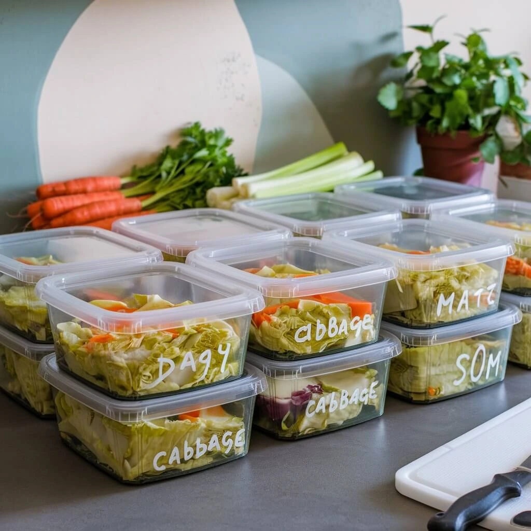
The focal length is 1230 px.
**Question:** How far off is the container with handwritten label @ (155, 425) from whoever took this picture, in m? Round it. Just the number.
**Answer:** 1.0

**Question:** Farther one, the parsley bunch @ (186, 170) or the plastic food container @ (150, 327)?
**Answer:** parsley bunch

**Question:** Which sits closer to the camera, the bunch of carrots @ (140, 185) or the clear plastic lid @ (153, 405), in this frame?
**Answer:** clear plastic lid

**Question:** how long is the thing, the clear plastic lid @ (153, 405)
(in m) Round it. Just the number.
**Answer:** 0.2

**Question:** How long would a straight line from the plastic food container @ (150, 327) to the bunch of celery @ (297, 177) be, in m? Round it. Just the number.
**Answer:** 0.5

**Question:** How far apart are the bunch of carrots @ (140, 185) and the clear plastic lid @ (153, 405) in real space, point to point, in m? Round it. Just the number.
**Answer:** 0.5

